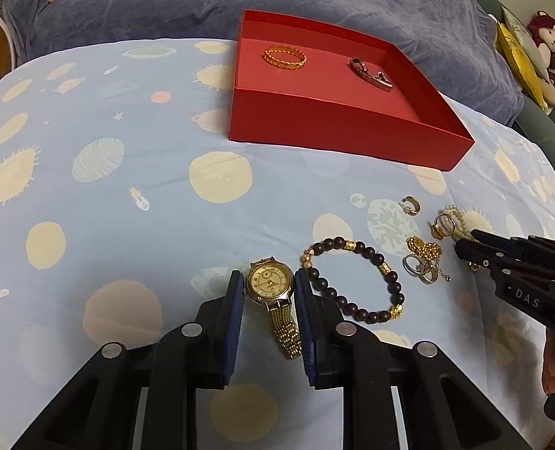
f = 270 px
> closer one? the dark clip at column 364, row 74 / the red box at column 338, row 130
the red box
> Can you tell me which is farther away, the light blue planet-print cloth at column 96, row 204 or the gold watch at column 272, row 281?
the light blue planet-print cloth
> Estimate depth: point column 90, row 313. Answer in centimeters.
around 12.0 cm
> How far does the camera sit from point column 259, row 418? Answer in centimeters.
around 11.3 cm
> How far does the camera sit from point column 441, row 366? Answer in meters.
around 0.054 m
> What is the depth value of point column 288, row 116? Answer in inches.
around 7.4 in
